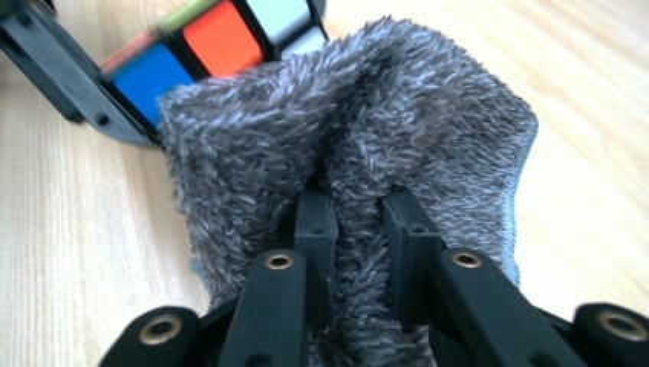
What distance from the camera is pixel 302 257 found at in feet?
0.221

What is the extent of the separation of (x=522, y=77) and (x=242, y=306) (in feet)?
0.860

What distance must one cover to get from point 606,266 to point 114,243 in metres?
0.241

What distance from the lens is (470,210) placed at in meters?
0.100

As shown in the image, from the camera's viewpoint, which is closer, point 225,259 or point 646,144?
point 225,259

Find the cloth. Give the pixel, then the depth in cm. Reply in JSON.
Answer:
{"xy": [368, 124], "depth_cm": 8.5}

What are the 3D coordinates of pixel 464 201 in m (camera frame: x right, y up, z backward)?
(0.043, -0.005, -0.101)

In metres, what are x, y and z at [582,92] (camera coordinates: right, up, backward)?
(0.183, 0.064, -0.233)

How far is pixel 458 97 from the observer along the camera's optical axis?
9.2cm

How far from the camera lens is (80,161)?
0.185 metres

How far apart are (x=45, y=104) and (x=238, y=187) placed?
0.676 feet

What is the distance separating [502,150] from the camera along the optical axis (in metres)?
0.103

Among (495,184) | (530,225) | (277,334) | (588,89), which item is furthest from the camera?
(588,89)

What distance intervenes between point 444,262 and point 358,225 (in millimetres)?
26

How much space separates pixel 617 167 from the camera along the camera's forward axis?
0.646 ft

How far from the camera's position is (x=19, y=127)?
0.197 meters

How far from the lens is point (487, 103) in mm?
96

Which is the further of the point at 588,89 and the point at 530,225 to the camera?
the point at 588,89
